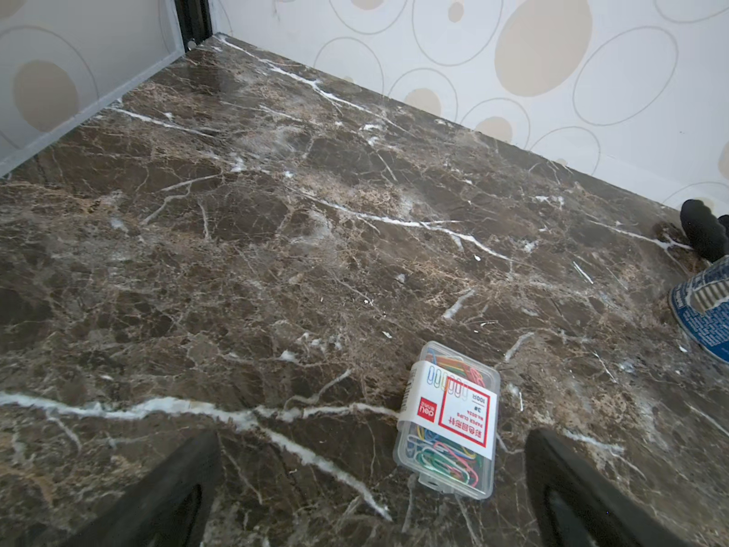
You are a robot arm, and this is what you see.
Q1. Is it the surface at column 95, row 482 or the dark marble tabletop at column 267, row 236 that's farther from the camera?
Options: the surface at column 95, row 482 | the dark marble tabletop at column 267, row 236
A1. the dark marble tabletop at column 267, row 236

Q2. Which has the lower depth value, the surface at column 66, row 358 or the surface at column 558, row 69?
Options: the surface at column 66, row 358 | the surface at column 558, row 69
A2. the surface at column 66, row 358

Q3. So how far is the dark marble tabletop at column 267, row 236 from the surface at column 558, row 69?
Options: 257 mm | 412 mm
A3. 412 mm

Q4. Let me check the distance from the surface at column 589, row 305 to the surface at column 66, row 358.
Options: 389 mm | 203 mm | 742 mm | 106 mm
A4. 389 mm

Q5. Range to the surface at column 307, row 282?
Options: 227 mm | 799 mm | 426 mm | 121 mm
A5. 227 mm

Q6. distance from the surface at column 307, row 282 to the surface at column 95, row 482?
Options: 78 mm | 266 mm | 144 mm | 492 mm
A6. 144 mm

